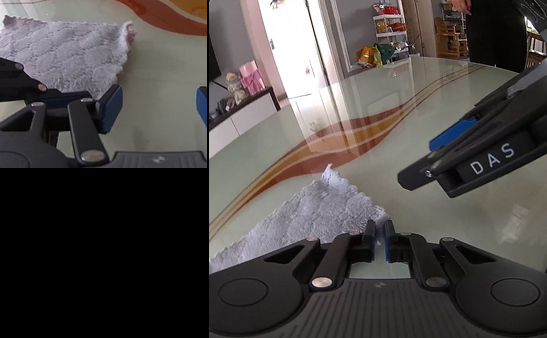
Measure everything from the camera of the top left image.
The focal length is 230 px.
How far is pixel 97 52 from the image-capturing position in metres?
0.239

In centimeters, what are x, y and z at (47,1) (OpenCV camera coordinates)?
(-10.4, -13.8, 37.0)

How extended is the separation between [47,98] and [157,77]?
106 mm

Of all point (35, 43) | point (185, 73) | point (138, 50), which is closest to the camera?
point (185, 73)

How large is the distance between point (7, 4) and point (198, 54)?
15.09 inches

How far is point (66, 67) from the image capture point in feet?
0.789

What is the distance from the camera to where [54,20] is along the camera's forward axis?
1.073 feet

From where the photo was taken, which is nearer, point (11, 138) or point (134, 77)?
point (11, 138)

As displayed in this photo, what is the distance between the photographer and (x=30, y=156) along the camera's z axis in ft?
0.208

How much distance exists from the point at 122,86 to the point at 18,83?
0.100 metres

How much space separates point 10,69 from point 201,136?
0.167m

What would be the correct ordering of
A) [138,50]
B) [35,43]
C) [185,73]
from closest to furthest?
[185,73] → [138,50] → [35,43]

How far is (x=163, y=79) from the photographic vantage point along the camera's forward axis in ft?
0.698

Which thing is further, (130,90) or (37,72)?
(37,72)

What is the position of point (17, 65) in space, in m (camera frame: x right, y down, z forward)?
(-0.077, -0.013, 0.191)

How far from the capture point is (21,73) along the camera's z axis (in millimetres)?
189

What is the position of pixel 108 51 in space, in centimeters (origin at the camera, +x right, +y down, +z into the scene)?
(0.5, -3.4, 23.6)

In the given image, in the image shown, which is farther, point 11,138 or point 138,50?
point 138,50

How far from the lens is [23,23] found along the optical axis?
1.086 ft

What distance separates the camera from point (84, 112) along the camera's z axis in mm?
97

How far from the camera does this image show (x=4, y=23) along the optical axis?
1.123 feet

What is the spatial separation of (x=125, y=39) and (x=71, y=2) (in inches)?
6.17

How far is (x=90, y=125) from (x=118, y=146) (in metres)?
0.111
